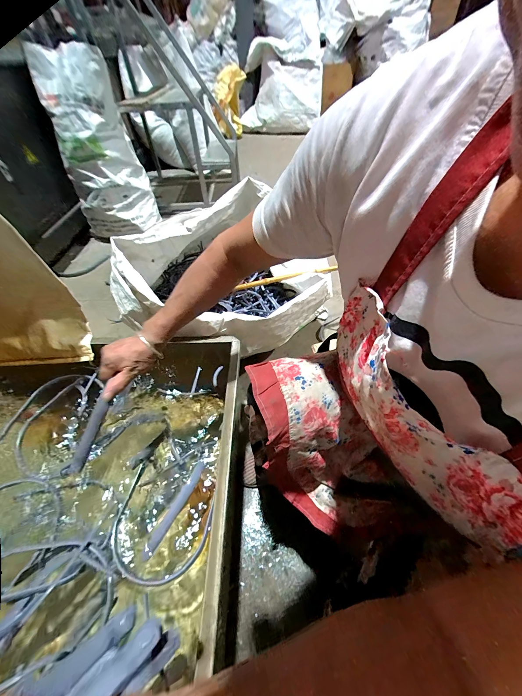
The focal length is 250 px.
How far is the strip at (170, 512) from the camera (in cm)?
47.5
